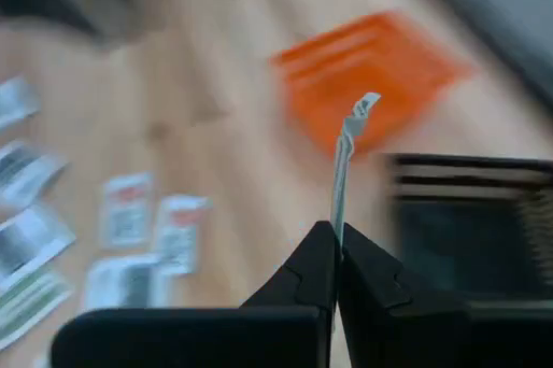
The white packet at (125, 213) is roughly 38 millimeters across.
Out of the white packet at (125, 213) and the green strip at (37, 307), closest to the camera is the green strip.
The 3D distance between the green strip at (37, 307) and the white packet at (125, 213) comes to 85 millimeters.
